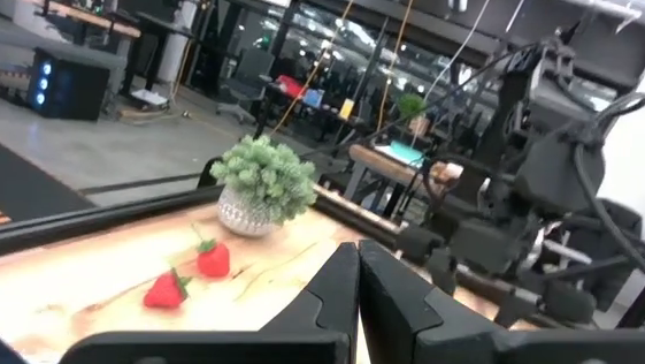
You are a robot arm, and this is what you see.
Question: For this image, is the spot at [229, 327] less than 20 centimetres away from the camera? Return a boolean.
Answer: false

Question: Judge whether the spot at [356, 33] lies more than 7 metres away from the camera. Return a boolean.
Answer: false

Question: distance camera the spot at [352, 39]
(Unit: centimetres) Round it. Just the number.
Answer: 458

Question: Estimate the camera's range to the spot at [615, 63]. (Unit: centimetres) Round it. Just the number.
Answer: 382

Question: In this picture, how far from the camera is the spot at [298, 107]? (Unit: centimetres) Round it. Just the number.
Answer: 456

